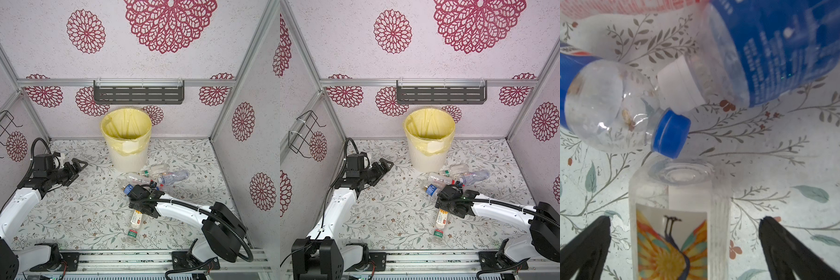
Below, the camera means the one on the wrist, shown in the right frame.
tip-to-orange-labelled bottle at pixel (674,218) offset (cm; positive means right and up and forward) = [-0.5, 2.1, -1.1]
